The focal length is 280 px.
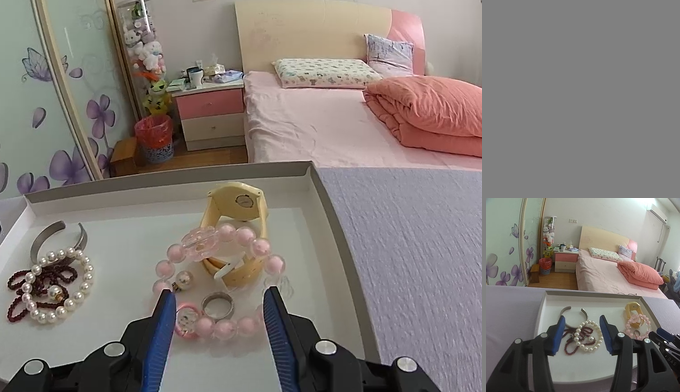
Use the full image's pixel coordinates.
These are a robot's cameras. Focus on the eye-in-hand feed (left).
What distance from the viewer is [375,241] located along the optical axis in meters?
0.209

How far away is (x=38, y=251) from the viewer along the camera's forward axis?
0.224 metres

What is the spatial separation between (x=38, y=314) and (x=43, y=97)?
1292 millimetres

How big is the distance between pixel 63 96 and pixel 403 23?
7.775 feet

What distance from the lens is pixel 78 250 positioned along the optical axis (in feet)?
0.683

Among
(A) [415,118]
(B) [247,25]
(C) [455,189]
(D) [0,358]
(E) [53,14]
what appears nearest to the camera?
(D) [0,358]

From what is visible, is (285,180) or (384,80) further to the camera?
(384,80)

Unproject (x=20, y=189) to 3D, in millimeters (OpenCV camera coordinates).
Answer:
(-889, -53, 871)

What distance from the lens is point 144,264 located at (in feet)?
0.680

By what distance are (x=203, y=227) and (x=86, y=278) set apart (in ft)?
0.344

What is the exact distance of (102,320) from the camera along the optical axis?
0.166m

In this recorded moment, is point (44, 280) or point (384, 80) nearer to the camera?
point (44, 280)

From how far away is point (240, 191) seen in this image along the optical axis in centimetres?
21.0

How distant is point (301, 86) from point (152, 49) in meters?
1.030

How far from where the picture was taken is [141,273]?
0.200m

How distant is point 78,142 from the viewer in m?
1.321

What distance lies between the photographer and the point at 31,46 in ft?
2.895

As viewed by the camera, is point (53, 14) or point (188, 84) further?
point (188, 84)

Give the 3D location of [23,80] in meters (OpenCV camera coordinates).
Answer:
(-0.931, -0.545, 0.868)

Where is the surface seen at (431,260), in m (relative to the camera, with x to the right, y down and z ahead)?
(0.159, 0.047, 0.186)

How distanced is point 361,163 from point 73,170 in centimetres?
133.9

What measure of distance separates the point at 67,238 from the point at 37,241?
3.8 cm

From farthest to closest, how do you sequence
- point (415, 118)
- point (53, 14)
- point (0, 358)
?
1. point (53, 14)
2. point (415, 118)
3. point (0, 358)
